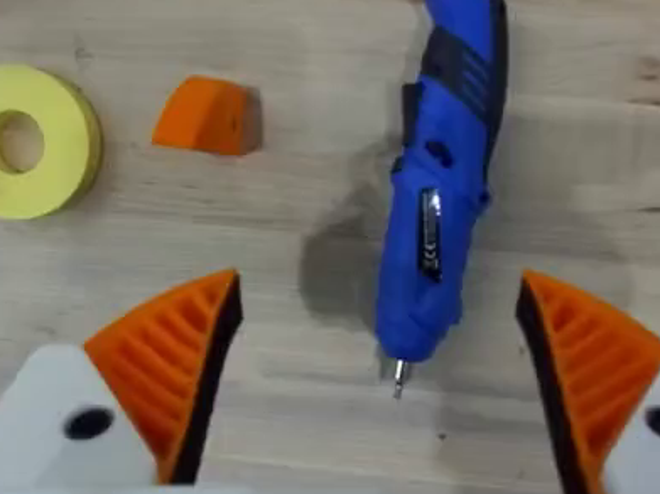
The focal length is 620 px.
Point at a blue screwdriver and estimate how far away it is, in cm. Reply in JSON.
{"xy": [453, 102], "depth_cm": 32.3}
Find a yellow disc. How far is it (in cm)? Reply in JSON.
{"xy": [10, 88], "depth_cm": 35.3}
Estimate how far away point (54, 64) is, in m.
0.37
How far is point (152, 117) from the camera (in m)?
0.37
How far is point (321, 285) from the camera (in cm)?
37.5
